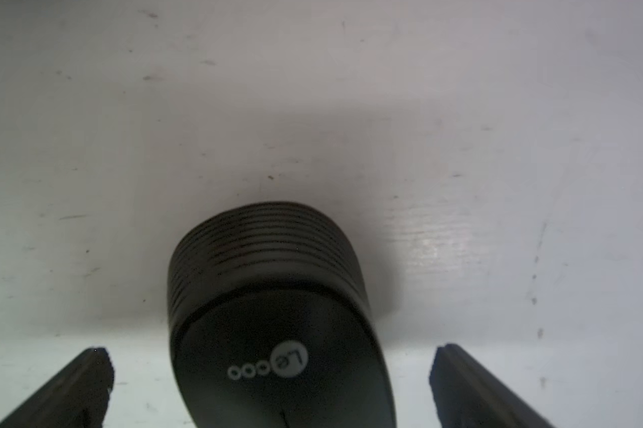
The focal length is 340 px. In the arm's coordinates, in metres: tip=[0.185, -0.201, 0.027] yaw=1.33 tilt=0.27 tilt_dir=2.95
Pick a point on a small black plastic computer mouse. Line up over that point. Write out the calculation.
Small black plastic computer mouse: pixel (277, 357)
Spot straight below the gripper: (274, 361)
Error right in the image ≈ 0.001 m
Error up in the image ≈ 0.008 m
Image right, in the arm's axes = (cos(yaw), sin(yaw)) = (cos(1.33), sin(1.33)) = (0.238, 0.971)
Image up, in the arm's axes = (-sin(yaw), cos(yaw)) = (-0.971, 0.238)
Move = error right × image right + error up × image up = 0.001 × (0.238, 0.971) + 0.008 × (-0.971, 0.238) = (-0.008, 0.003) m
Target = tip + move = (0.185, -0.201) + (-0.008, 0.003) = (0.177, -0.198) m
Length of the move = √((-0.008)² + 0.003²) = 0.009 m
Lined up before the move (within 0.02 m)? 0.009 < 0.02, so yes
